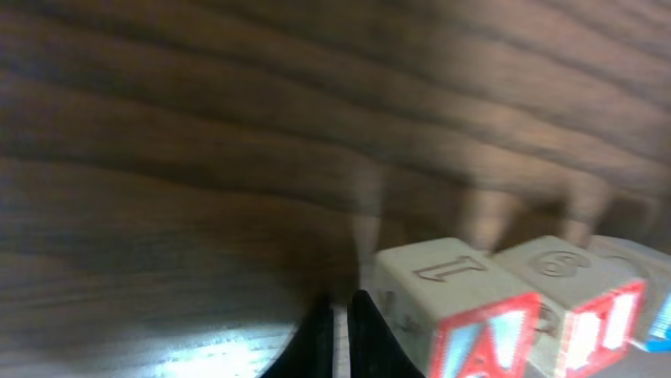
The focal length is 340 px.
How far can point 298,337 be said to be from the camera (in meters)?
0.067

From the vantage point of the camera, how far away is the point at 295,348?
63 mm

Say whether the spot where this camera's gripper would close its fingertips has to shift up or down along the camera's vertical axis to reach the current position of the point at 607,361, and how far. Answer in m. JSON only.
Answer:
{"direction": "down", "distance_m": 0.021}

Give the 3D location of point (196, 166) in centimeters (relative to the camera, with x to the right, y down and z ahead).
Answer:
(-3.0, -0.5, 7.2)

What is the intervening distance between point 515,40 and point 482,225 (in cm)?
5.5

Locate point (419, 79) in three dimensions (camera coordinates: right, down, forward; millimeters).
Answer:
(20, -27, 85)

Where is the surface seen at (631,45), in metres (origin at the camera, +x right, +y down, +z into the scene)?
(0.096, -0.047, 0.110)

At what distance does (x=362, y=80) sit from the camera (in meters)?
0.080

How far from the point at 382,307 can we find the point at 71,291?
7.1 cm

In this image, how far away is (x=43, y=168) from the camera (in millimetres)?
62

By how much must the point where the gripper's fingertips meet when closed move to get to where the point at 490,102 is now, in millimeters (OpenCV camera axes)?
(44, -58, 0)

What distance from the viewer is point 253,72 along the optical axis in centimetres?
7.0

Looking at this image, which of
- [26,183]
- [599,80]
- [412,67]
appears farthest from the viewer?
[599,80]

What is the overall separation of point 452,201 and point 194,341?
0.261 feet

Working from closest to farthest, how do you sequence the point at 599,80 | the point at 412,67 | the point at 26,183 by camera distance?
the point at 26,183 → the point at 412,67 → the point at 599,80

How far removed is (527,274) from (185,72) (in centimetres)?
10.7

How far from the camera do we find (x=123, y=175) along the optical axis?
6.7 centimetres

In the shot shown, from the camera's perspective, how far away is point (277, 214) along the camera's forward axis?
0.268 ft

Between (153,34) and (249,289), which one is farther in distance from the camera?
(249,289)

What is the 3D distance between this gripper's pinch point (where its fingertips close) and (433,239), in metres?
0.036

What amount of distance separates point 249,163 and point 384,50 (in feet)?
0.133

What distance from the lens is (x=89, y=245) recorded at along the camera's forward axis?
0.069 m

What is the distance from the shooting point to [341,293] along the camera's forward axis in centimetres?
9.6

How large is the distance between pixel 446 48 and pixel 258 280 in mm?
75

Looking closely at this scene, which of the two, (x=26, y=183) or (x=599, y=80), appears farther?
(x=599, y=80)

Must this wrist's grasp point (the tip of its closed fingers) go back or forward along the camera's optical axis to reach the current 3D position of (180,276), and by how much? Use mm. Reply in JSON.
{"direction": "back", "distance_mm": 18}
